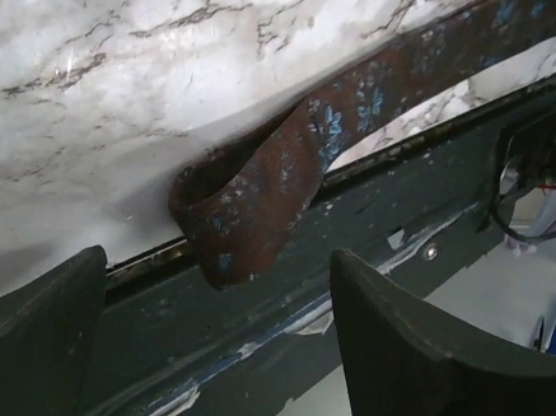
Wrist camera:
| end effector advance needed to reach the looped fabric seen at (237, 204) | 0.8 inches. |
